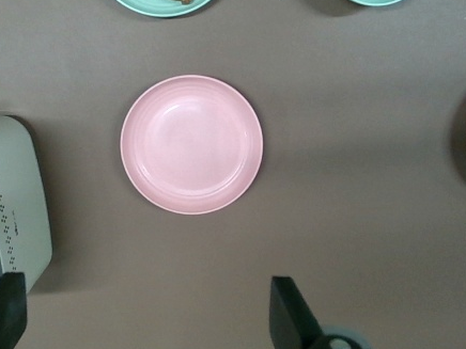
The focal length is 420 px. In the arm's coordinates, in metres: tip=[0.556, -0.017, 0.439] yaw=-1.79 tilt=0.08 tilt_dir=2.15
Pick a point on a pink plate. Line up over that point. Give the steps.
Pink plate: at (191, 135)
Spot straight below the gripper: (186, 140)
Offset right in the image ~ 0.007 m
Offset up in the image ~ 0.008 m
Image right, in the arm's axes = (cos(yaw), sin(yaw)) = (cos(-1.79), sin(-1.79)) = (-0.217, -0.976)
Image up, in the arm's axes = (-sin(yaw), cos(yaw)) = (0.976, -0.217)
Move = offset right * image right + offset up * image up = 0.007 * (-0.217, -0.976) + 0.008 * (0.976, -0.217) = (0.006, -0.009) m
Target = tip + move = (0.556, -0.017) + (0.006, -0.009) = (0.562, -0.026) m
Distance to move = sqrt(0.006**2 + (-0.009)**2) = 0.011 m
Lined up before the move (within 0.02 m)? 0.011 < 0.02, so yes
